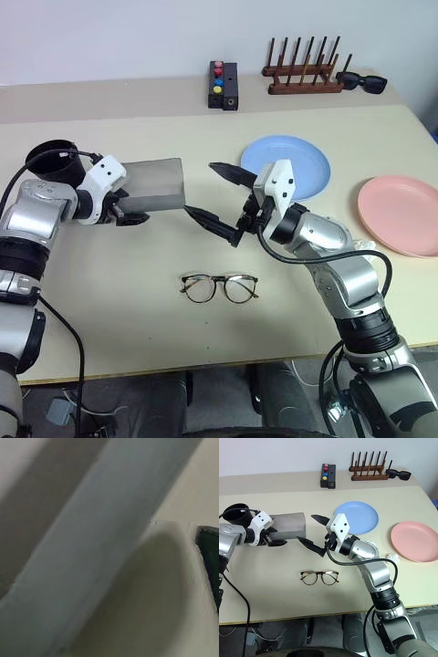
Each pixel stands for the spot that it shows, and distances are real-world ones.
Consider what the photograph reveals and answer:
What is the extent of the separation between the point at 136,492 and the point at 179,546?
0.097 feet

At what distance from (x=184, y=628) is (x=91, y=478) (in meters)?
0.050

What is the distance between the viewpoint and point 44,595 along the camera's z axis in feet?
0.259

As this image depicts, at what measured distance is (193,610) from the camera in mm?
112

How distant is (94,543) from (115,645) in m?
0.036

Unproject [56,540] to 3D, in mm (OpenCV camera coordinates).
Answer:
(-11, -2, 81)

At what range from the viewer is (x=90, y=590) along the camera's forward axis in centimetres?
8.7

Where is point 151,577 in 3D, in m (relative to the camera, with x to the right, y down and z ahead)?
(0.011, 0.008, 0.113)

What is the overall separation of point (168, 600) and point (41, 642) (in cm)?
4.4

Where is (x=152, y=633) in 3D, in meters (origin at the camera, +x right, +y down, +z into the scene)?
(0.011, 0.023, 0.110)

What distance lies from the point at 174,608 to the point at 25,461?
0.061 meters

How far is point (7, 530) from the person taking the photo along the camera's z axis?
0.363 ft

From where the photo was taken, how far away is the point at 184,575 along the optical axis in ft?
0.374

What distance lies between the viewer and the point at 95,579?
8.7cm

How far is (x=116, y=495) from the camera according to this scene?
0.290 ft

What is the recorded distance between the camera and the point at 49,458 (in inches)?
4.63

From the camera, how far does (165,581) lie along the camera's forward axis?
11.3 cm
